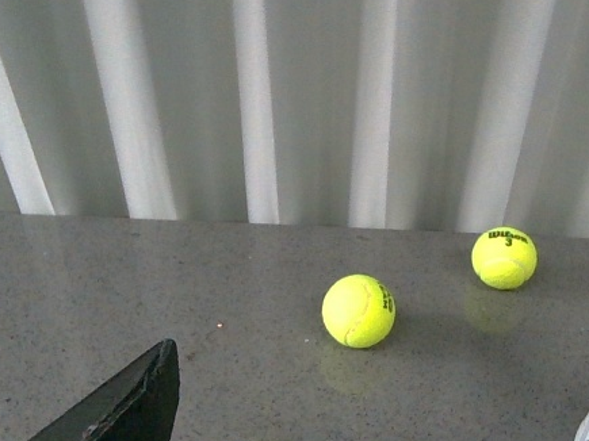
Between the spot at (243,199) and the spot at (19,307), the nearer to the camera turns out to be the spot at (19,307).
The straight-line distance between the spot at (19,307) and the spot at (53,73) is 284mm.
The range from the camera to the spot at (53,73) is 674mm.
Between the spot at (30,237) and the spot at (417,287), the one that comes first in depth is the spot at (417,287).
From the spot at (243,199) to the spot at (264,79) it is 176mm.
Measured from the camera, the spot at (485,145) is 643mm away.
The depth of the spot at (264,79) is 625mm.
